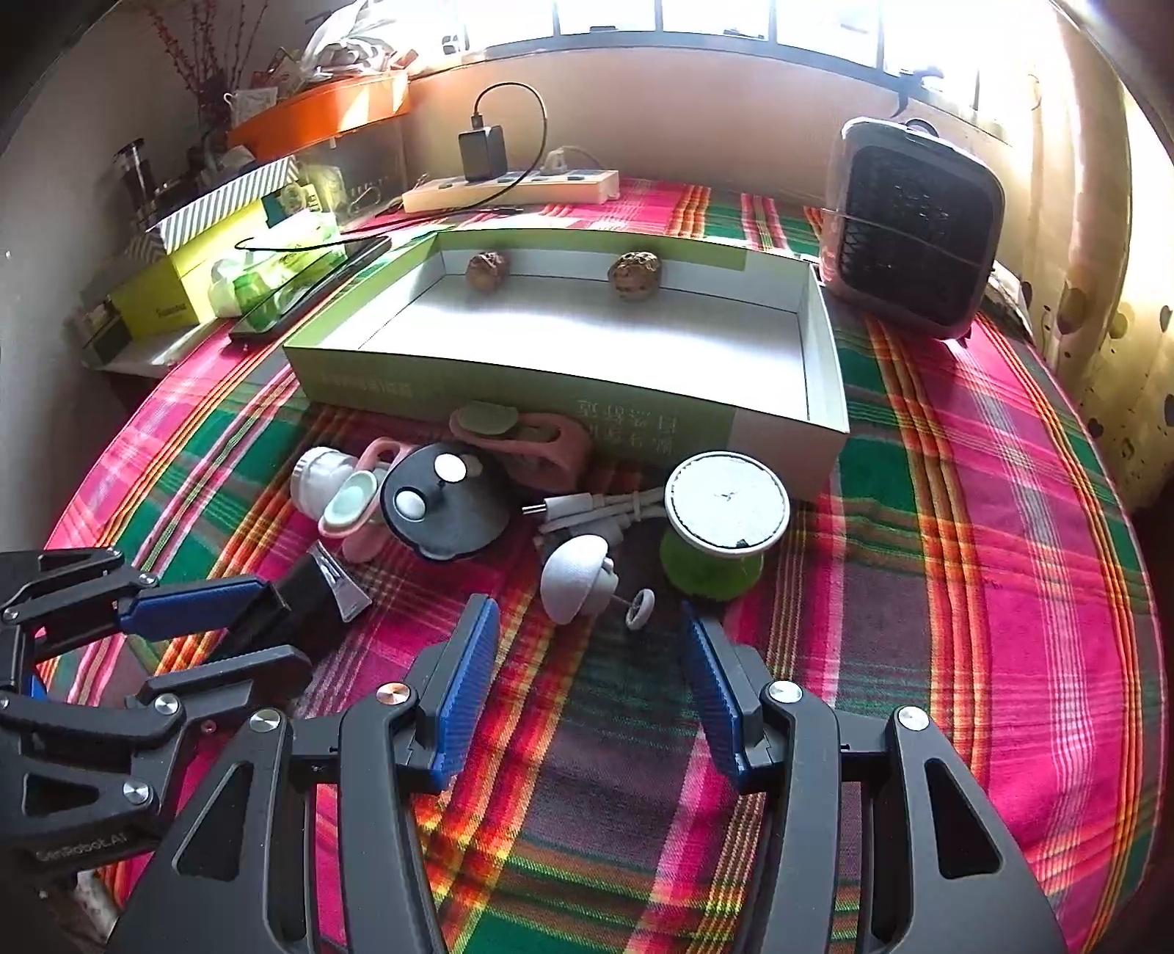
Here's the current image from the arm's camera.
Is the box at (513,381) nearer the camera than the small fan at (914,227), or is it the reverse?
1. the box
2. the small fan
1

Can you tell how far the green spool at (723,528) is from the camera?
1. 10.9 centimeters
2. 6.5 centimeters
1

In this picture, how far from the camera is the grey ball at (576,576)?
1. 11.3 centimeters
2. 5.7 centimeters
1

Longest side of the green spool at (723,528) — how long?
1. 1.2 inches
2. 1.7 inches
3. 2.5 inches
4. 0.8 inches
2

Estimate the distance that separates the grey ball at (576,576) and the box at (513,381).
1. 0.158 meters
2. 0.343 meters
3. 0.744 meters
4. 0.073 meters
4

